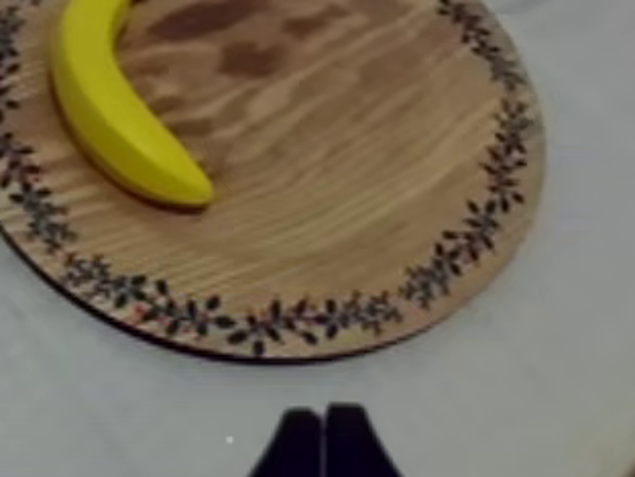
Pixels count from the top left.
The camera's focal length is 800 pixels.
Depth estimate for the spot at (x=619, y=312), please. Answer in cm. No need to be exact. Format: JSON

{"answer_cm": 38}

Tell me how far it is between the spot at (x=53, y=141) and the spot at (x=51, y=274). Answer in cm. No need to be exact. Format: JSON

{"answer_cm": 7}

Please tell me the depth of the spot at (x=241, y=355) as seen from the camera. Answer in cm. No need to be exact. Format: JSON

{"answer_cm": 31}

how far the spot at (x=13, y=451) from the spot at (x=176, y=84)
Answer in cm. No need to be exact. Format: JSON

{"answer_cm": 19}

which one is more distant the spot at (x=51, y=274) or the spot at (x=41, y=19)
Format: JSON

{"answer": "spot at (x=41, y=19)"}

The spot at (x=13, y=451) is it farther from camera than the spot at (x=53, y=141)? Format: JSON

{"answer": false}

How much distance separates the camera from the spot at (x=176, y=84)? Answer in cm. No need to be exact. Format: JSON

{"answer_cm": 38}

